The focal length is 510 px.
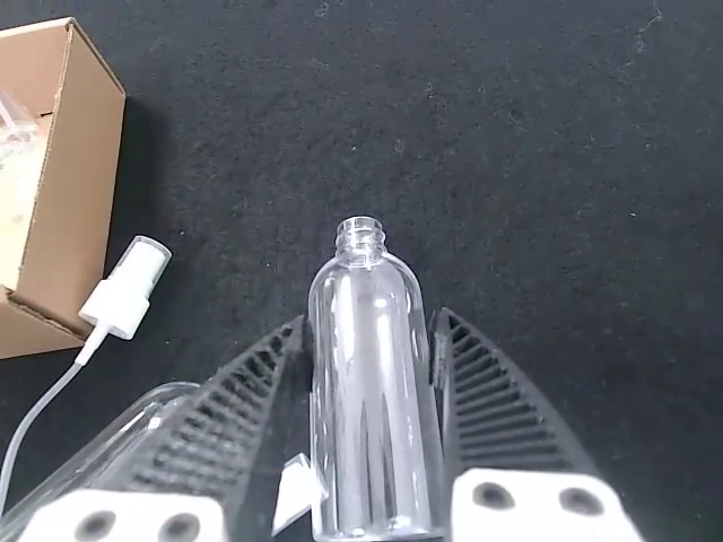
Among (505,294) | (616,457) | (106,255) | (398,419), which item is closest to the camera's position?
(398,419)

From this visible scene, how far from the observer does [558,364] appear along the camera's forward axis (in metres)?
0.187

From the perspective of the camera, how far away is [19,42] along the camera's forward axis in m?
0.247

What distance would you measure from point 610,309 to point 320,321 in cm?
11.1

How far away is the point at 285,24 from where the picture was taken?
299mm

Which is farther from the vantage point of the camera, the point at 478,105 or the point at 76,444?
the point at 478,105

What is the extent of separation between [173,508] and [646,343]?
0.172 meters

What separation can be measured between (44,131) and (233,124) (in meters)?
0.110

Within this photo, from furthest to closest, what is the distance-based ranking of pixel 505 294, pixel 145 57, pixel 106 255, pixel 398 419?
pixel 145 57, pixel 106 255, pixel 505 294, pixel 398 419

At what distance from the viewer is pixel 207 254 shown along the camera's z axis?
235mm

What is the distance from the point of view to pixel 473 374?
11.0cm

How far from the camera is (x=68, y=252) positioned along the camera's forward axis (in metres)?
0.221

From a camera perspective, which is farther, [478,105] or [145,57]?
[145,57]

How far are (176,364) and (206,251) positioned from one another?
2.09 inches

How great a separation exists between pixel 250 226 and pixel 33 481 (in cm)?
13.4

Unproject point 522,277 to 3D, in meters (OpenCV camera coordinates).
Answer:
(0.067, 0.005, 0.205)

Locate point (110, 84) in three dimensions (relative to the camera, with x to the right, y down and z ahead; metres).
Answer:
(-0.128, -0.095, 0.269)

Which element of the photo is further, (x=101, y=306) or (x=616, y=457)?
(x=101, y=306)

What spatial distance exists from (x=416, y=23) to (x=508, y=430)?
0.814ft

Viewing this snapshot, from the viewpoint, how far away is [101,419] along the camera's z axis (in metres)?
0.207

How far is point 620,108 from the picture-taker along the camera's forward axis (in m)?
0.233

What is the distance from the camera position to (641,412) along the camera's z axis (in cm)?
17.6

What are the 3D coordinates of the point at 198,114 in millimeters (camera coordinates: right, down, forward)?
(-85, -82, 277)
